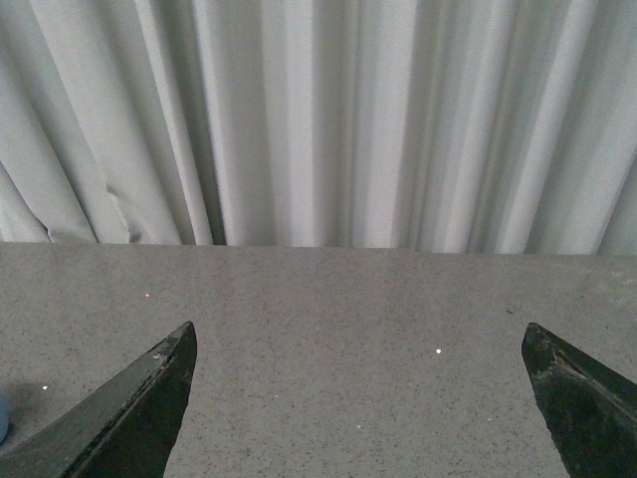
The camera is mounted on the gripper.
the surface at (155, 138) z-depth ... 618 mm
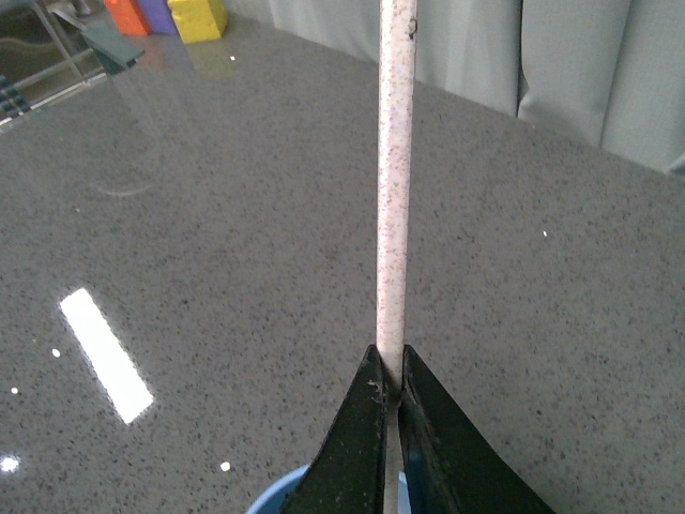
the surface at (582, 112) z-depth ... 368 mm
